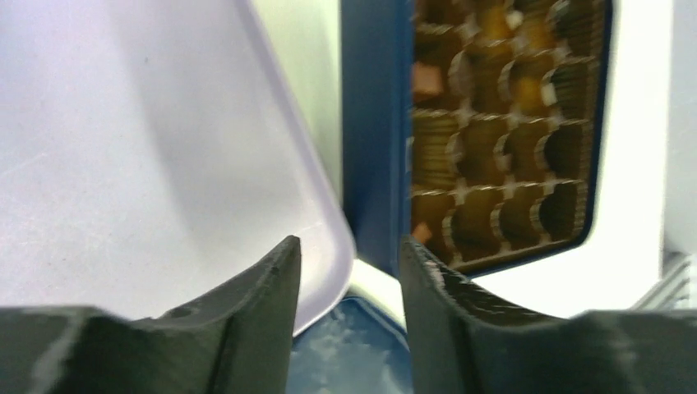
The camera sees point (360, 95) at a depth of 18.7 centimeters.
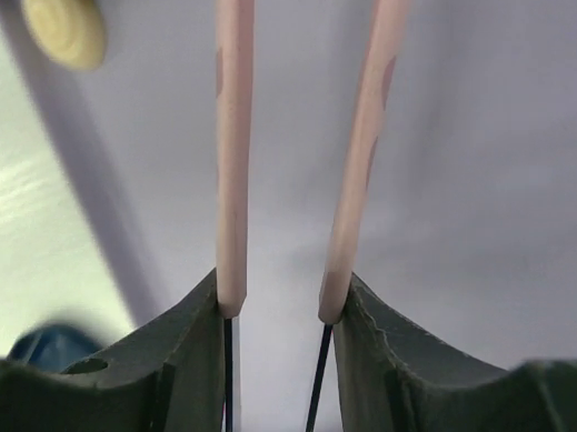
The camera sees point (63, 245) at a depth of 21.9 centimeters.
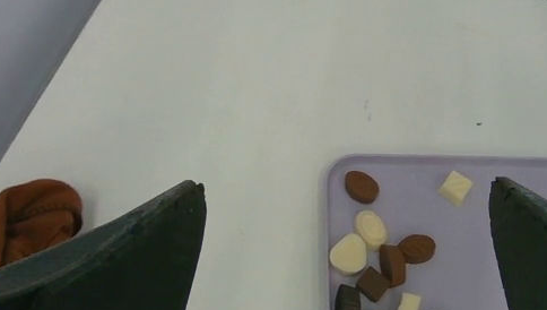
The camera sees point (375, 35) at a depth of 58.0 centimeters.
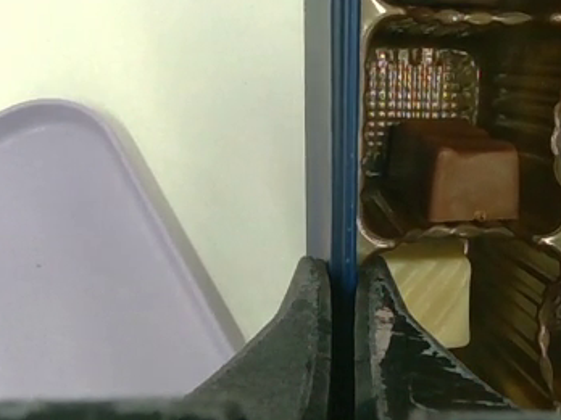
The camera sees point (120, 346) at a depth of 28.6 centimeters.
